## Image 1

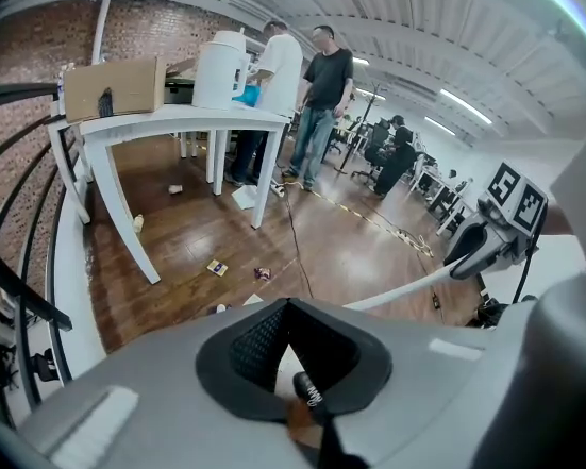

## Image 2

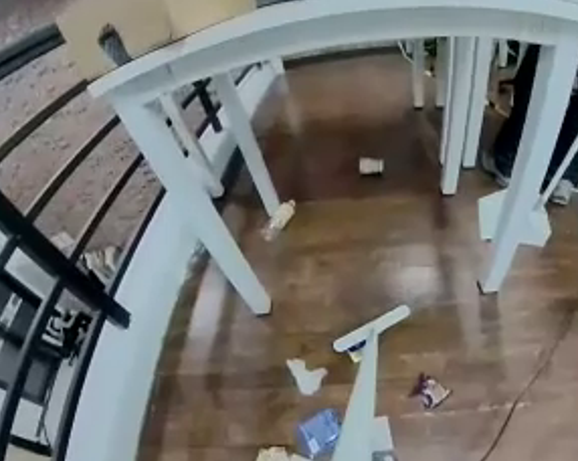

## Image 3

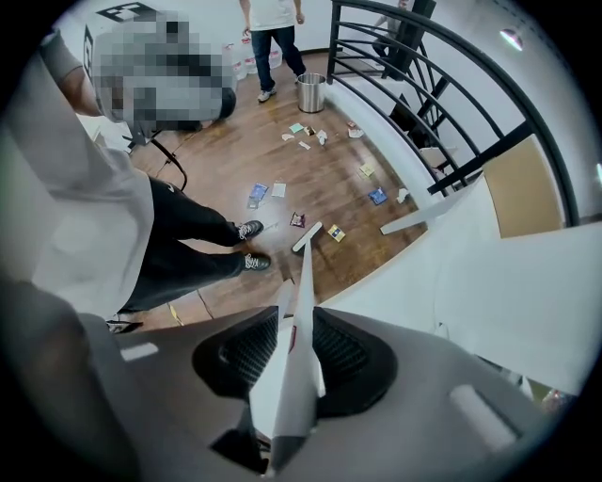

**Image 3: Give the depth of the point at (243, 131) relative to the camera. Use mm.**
~1075 millimeters

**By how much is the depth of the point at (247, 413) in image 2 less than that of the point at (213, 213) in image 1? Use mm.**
382 millimeters

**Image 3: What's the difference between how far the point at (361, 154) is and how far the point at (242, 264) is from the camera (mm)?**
~205 millimeters

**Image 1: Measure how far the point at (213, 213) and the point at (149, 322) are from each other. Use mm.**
~830 millimeters

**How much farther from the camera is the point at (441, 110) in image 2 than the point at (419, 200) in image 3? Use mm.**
913 millimeters

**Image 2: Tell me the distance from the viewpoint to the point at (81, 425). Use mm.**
~683 millimeters

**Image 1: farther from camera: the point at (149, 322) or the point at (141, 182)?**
the point at (141, 182)

